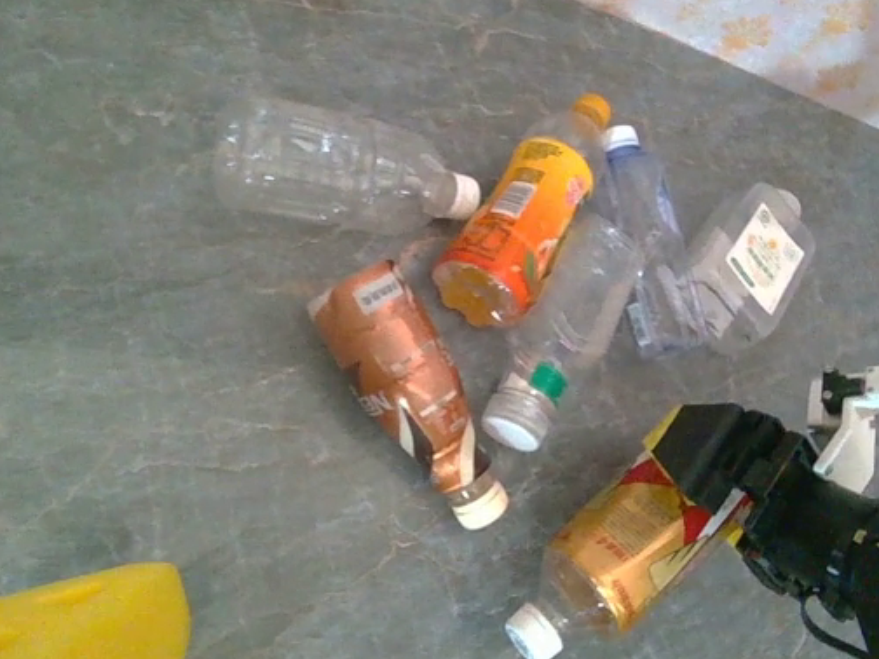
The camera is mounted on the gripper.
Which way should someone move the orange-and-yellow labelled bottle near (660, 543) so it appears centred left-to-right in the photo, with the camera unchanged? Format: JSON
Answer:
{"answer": "left"}
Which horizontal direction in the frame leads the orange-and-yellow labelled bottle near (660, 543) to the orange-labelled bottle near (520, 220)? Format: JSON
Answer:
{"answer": "left"}
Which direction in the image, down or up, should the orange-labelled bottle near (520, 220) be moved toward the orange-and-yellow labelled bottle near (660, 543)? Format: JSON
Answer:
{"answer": "down"}
